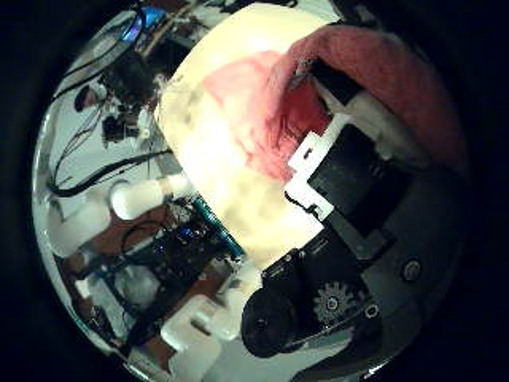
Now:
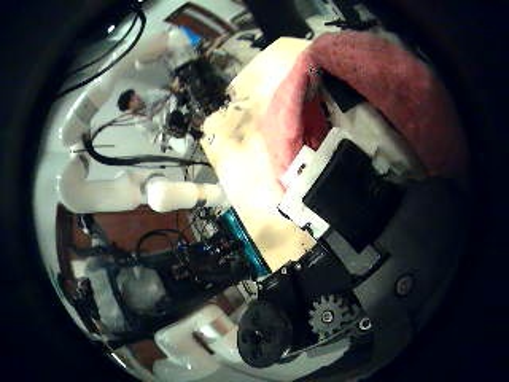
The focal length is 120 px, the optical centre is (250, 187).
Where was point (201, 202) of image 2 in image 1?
[168, 197]
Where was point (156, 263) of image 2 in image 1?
[144, 258]
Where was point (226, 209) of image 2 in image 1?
[196, 196]
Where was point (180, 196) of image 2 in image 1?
[145, 197]
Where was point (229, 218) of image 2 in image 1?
[200, 205]
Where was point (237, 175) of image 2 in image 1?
[200, 163]
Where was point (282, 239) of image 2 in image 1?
[251, 226]
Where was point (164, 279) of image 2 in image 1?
[155, 271]
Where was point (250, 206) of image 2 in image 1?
[217, 195]
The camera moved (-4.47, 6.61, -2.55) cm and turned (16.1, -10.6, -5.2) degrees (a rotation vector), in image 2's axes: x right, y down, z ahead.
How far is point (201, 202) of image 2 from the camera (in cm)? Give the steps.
Same point in image 1: (168, 197)
Lens distortion: too large to triangulate
Depth ≈ 41.5 cm
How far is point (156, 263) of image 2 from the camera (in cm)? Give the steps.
Same point in image 1: (144, 258)
Lens distortion: too large to triangulate
Depth ≈ 47.9 cm
